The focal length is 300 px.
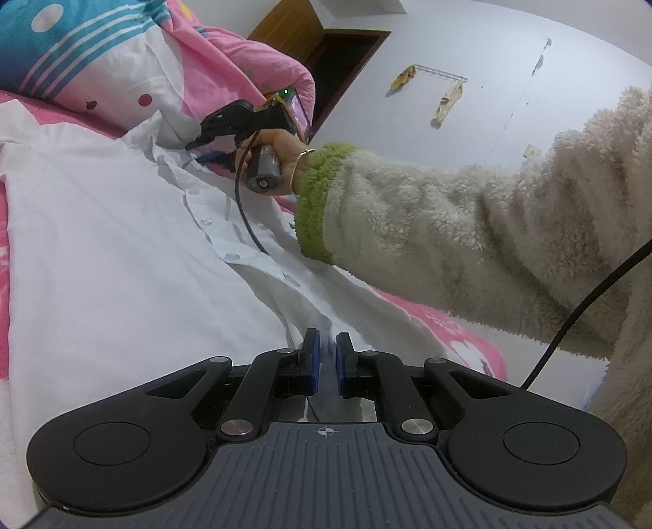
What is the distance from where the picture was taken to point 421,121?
1.576 m

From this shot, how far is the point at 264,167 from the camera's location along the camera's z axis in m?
0.313

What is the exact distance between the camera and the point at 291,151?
0.319m

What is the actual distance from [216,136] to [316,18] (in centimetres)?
254.3

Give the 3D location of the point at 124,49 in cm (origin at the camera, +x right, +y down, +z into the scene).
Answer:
(-29.6, -32.2, 28.1)

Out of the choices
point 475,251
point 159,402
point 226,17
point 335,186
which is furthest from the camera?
point 226,17

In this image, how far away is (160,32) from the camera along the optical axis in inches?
12.44

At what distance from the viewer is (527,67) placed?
1214mm

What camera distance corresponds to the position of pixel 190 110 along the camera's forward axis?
39.1 cm

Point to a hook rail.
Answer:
(441, 74)

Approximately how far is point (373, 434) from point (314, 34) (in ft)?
9.764

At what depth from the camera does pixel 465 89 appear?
1440 millimetres

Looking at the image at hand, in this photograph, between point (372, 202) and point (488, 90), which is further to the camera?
point (488, 90)

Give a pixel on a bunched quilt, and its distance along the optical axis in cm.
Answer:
[228,60], 39.7 cm

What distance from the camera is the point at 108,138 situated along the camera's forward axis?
0.979 ft

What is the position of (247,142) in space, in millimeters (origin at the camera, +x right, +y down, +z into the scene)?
(-98, -155, 339)

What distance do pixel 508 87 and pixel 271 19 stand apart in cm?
175.7

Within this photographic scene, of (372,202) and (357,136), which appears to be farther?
(357,136)

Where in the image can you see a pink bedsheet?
[448, 321]

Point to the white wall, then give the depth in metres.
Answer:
(508, 101), 1.283 metres

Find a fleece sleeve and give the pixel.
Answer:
(428, 228)

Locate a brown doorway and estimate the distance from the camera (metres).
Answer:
[342,60], 2.080 metres

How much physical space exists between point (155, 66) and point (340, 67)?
2227mm
